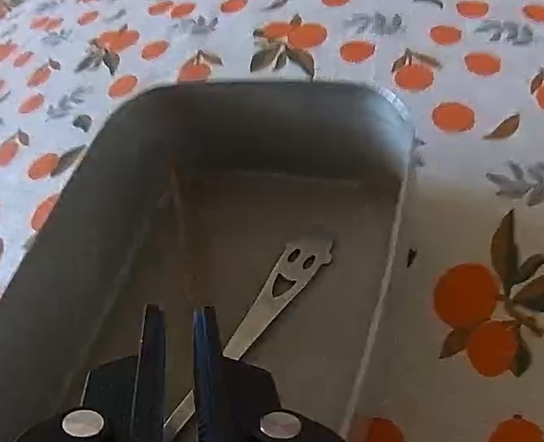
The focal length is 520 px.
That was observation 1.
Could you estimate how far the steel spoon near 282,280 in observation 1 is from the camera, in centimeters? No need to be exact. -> 20 cm.
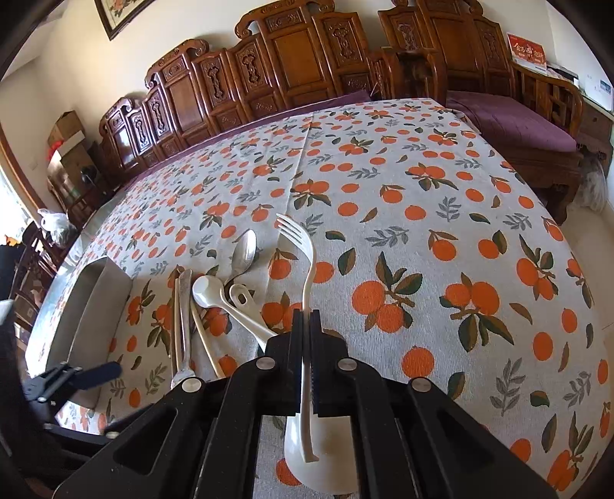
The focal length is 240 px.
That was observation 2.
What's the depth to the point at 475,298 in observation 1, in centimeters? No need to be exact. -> 18 cm.
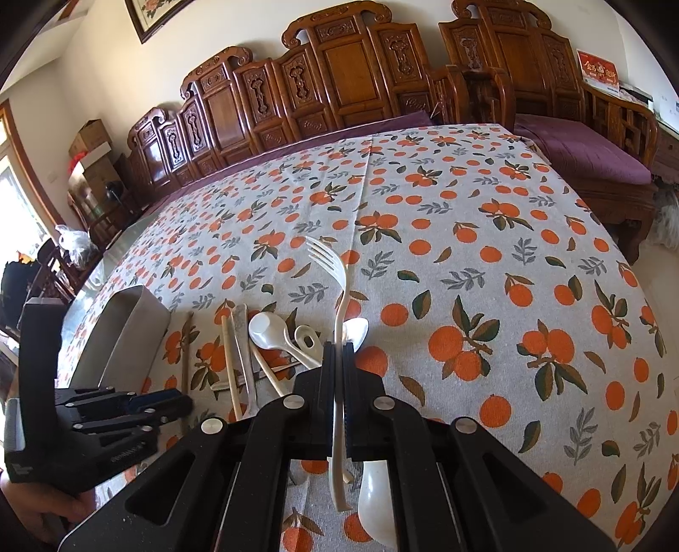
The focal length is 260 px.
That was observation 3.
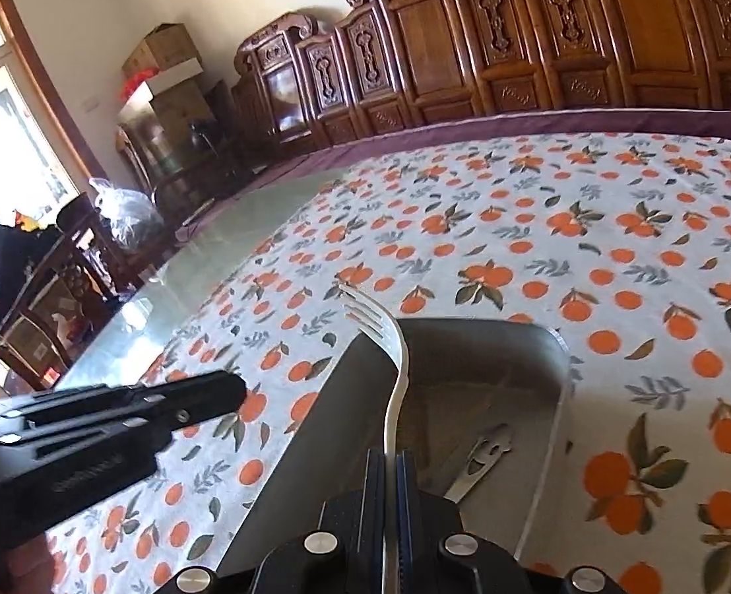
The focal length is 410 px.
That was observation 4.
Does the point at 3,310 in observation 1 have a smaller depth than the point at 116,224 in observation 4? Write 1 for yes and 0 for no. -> 1
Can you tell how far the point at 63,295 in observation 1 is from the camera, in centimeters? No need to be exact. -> 18 cm.
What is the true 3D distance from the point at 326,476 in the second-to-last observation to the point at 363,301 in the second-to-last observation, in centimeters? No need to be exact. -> 14 cm.
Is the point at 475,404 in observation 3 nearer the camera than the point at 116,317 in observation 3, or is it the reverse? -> The point at 475,404 in observation 3.
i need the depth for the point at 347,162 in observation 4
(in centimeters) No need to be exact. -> 124 cm.
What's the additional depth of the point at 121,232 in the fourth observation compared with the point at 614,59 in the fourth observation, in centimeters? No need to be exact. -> 84 cm.
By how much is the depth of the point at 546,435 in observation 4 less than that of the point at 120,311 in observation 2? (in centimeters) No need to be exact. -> 5 cm.
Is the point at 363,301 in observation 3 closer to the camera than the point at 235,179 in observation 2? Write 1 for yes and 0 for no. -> 1
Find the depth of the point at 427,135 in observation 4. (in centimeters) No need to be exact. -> 115 cm.
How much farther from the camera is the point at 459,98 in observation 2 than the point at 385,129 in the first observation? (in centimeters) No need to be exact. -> 41 cm.
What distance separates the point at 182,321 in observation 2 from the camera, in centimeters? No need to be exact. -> 20 cm.
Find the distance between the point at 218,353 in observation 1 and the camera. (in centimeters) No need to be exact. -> 10 cm.
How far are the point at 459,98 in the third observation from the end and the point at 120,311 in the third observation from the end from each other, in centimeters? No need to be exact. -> 113 cm.
